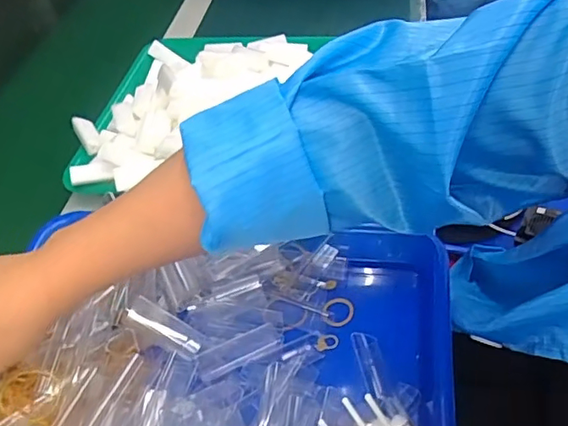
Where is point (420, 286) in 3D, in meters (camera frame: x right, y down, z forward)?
(0.103, 0.056, 0.403)

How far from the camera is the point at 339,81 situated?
27.1 cm

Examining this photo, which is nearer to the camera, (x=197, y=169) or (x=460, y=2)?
(x=197, y=169)

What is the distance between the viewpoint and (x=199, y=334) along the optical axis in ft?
1.209

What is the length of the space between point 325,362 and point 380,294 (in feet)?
0.222

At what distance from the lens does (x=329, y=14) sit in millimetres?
870

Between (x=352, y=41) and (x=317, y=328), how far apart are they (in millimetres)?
200

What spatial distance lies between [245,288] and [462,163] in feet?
0.618

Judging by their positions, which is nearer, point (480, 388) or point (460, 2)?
point (480, 388)

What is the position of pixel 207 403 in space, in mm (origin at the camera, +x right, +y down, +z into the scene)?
(-48, 120, 349)

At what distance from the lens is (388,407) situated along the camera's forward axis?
0.343m

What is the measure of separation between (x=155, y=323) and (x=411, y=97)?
8.89 inches

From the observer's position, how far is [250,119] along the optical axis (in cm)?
29.0

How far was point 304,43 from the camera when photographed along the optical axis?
577 mm

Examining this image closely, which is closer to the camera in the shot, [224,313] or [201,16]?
[224,313]

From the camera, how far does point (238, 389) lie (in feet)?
1.159

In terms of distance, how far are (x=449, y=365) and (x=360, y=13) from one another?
0.663 meters

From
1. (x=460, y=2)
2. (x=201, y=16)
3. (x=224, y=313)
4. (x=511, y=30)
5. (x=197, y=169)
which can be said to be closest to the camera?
(x=511, y=30)

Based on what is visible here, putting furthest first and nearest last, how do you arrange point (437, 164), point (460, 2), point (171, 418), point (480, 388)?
point (460, 2)
point (480, 388)
point (171, 418)
point (437, 164)

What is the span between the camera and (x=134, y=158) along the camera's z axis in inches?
19.05

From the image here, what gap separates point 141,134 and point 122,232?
209mm

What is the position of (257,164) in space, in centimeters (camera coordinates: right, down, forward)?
(-1.4, -2.6, 28.6)

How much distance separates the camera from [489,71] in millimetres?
231
